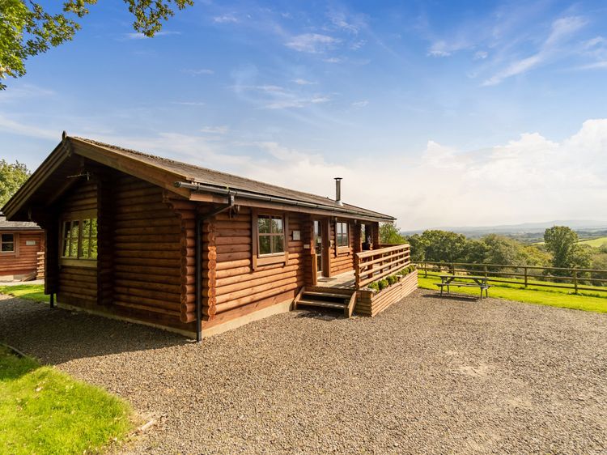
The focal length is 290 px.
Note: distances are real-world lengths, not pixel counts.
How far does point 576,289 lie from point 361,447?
16.5m

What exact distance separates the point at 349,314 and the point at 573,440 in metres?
5.55

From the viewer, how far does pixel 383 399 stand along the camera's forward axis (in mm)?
4297

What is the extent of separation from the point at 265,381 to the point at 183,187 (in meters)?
3.67

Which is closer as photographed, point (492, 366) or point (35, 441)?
point (35, 441)

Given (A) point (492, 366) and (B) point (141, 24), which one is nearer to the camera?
(A) point (492, 366)

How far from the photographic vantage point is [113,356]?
580 cm

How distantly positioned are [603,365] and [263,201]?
309 inches

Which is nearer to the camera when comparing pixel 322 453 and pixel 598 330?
pixel 322 453

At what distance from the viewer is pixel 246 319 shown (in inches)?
309

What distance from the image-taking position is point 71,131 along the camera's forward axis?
753 cm

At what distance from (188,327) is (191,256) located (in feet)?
5.74

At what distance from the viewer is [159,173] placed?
5781 millimetres

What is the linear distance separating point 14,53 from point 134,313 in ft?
32.6

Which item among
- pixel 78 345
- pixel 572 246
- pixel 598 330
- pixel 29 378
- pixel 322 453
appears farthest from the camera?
pixel 572 246

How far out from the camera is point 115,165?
660 cm

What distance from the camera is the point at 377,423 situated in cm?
370

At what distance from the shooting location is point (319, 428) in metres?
3.60

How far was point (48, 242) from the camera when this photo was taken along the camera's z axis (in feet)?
32.3

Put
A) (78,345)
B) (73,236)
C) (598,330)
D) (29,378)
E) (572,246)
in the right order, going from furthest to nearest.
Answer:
(572,246), (73,236), (598,330), (78,345), (29,378)

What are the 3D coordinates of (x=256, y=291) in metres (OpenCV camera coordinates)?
(-1.29, 1.76, 8.03)

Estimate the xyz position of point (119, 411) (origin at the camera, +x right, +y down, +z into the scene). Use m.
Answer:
(-2.46, 2.46, 3.88)

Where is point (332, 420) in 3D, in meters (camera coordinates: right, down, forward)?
(0.37, 2.51, 3.76)
